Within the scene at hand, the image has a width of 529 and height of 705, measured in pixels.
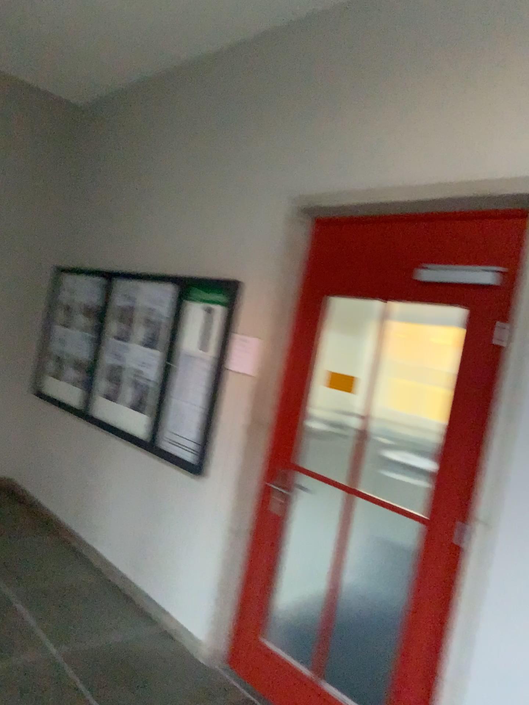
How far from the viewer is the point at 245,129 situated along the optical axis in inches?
138

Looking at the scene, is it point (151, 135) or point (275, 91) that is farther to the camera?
point (151, 135)

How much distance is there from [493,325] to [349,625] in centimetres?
144

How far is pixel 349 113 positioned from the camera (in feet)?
9.46

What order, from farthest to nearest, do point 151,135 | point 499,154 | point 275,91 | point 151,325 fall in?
point 151,135
point 151,325
point 275,91
point 499,154

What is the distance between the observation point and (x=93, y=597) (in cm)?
347

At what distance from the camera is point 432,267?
8.20 ft

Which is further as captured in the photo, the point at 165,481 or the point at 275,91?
the point at 165,481

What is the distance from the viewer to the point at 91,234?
487 centimetres

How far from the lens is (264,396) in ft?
9.92

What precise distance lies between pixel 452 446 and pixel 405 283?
738 millimetres

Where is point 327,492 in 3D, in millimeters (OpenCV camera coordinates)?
(310, 716, 2814)

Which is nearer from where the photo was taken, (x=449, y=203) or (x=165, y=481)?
(x=449, y=203)

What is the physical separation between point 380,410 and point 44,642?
6.65ft

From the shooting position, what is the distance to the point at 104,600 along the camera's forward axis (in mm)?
3465

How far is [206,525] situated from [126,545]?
849 mm

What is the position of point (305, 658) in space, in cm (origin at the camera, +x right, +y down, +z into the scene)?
(20, 145, 270)

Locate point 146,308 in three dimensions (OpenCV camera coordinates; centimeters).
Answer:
(-81, -25, 402)

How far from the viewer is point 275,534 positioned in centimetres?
294

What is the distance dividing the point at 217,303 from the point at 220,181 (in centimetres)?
79

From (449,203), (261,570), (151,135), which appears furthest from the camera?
(151,135)

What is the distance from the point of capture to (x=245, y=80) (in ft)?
11.7

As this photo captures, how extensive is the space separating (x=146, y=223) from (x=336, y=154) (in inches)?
69.8
